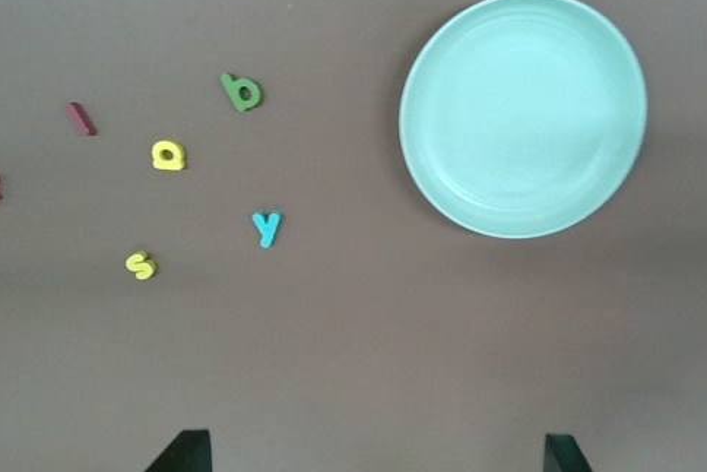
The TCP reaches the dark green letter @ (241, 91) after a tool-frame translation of 134mm left, 147mm up and 325mm forward.
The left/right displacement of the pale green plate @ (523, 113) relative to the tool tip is 101mm right.
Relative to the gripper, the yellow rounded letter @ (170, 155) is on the left.
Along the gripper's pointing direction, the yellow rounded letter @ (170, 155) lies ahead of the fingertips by 339mm.
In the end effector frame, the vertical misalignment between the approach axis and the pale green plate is 130mm up.
